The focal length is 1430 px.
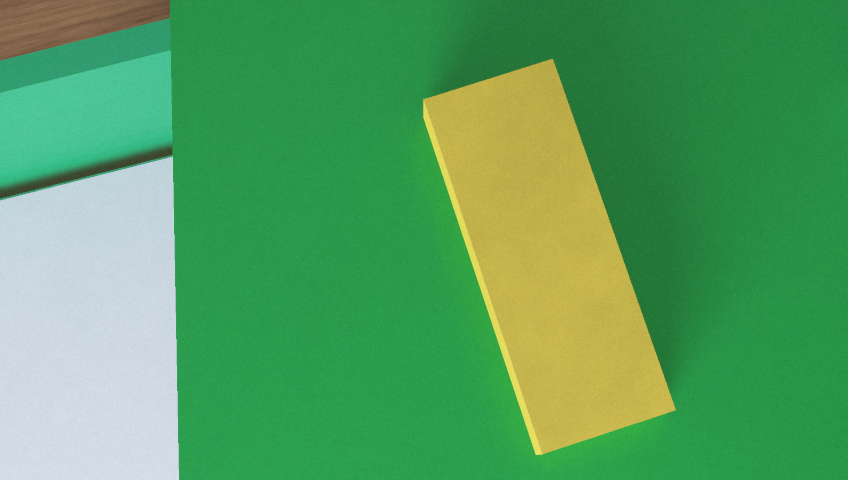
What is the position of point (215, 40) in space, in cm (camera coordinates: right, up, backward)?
(-8.6, 8.3, -59.3)

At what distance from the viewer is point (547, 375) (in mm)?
543

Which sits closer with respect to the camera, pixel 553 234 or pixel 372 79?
pixel 553 234

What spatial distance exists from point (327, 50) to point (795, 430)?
0.244 m

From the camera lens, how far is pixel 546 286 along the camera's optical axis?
0.548 m

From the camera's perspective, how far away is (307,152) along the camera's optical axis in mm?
586

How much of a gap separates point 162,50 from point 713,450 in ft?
1.519

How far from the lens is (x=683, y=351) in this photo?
57.4 centimetres

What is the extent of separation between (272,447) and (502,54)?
0.186 meters

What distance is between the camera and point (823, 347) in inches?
22.60

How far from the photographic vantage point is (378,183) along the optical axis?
58.4 cm

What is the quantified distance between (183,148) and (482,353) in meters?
0.148

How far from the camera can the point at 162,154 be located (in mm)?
1118

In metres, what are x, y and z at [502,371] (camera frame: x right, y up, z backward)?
(0.031, -0.053, -0.572)

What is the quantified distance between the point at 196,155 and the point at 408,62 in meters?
0.095

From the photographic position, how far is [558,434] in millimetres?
539

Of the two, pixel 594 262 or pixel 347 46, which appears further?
pixel 347 46

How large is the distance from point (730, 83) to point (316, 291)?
0.625 ft

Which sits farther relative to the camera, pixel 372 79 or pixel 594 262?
pixel 372 79

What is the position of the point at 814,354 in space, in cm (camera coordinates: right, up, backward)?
(15.6, -4.6, -57.4)

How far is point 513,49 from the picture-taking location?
0.593 metres
